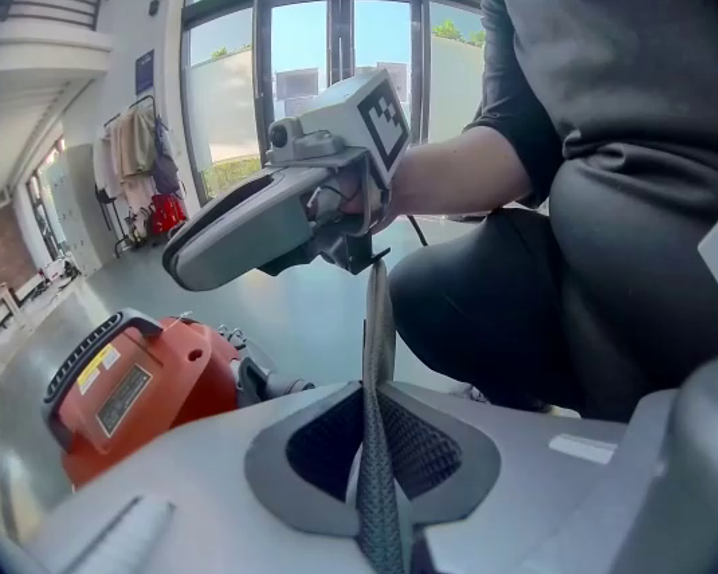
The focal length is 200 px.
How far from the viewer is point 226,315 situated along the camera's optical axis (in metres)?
0.839

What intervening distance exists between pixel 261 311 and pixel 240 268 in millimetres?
851

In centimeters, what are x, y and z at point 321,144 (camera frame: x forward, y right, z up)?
(11.6, -2.6, 9.4)

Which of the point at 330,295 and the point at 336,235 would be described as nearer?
the point at 336,235

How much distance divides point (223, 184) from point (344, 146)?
254.4cm

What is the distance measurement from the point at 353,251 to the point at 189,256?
125 mm

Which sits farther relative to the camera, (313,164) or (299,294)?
(299,294)

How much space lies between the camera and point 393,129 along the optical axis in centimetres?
12.9

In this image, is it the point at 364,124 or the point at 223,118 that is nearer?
the point at 364,124

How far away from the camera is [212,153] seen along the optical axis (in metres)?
1.659

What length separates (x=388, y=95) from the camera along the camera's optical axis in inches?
4.54

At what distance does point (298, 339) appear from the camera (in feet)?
2.430

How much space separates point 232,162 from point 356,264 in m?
2.430

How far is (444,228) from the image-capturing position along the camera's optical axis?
1.539 metres

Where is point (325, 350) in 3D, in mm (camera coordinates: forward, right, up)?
(697, -119, -226)

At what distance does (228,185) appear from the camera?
1904 mm

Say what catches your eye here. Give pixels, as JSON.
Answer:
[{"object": "bag", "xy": [376, 334]}]

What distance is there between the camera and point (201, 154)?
64.68 inches
